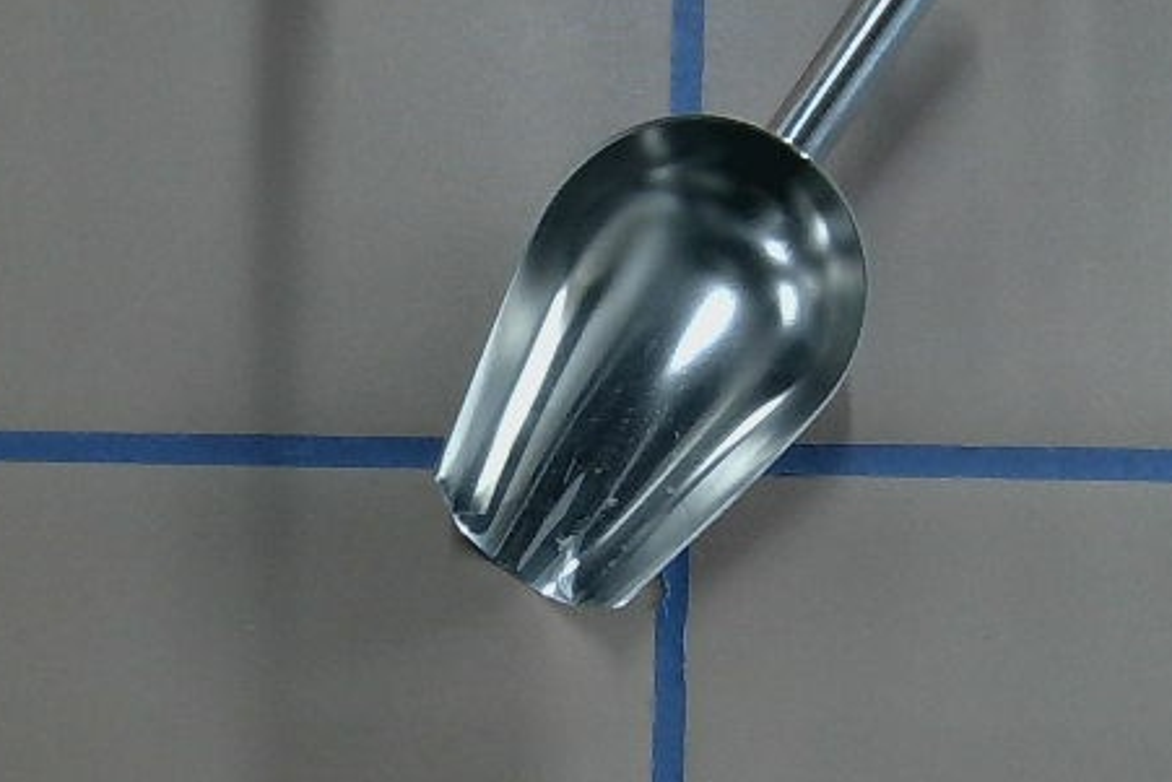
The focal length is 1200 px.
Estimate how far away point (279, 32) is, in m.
0.386
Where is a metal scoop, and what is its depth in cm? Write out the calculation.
Pixel: (653, 372)
Edges: (582, 167), (866, 283)
Span in the image = √((866 − 582)² + (283 − 167)²) = 307 px
Real span ≈ 8.5 cm
Distance = focal length × real span ÷ span in the image = 1200 × 8.5 ÷ 307 = 33.2 cm
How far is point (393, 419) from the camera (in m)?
0.378
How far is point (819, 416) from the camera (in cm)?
36.9
